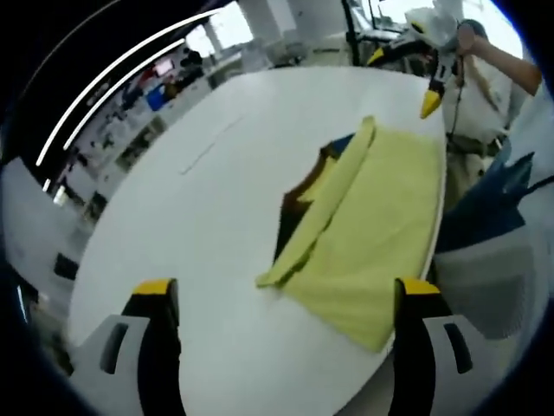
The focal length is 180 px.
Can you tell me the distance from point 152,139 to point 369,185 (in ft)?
15.106

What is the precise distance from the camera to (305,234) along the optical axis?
9.89 inches

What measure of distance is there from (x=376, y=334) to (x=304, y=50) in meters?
3.742

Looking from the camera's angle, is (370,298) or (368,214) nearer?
(370,298)

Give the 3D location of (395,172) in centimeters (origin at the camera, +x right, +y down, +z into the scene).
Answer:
(18.0, -5.2, 25.8)

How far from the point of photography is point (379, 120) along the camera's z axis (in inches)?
13.37

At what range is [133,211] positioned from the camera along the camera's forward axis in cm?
47.5

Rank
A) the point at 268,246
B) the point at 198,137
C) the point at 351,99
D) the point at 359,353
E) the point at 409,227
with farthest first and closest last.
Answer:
the point at 198,137 → the point at 351,99 → the point at 268,246 → the point at 409,227 → the point at 359,353

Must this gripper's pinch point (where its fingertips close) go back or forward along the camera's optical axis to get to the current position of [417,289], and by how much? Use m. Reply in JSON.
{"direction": "back", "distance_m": 0.054}

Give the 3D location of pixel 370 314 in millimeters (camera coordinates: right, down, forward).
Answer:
(99, 126, 166)

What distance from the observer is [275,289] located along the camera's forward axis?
8.76 inches

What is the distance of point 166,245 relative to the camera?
0.333m

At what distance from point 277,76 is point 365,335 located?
937 millimetres

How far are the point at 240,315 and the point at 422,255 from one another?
25.4 centimetres

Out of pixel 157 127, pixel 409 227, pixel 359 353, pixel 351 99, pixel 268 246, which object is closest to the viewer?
pixel 359 353

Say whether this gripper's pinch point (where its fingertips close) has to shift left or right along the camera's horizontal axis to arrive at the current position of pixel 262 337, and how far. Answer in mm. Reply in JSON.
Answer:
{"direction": "left", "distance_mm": 25}

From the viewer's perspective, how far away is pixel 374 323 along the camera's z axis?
0.516ft

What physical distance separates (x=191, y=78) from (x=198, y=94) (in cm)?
32.4

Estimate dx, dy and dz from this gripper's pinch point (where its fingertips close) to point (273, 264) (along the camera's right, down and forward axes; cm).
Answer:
(-1.2, 3.3, 11.8)

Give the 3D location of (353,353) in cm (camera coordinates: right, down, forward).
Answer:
(7.9, 17.0, 14.7)

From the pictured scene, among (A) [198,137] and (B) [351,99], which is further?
(A) [198,137]

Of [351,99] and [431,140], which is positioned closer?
[431,140]

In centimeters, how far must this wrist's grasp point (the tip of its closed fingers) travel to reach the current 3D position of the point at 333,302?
11.1

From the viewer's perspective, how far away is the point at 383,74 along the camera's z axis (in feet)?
1.579

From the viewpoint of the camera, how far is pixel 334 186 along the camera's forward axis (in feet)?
0.919

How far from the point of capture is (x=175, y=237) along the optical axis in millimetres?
337

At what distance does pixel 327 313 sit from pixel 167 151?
0.773 m
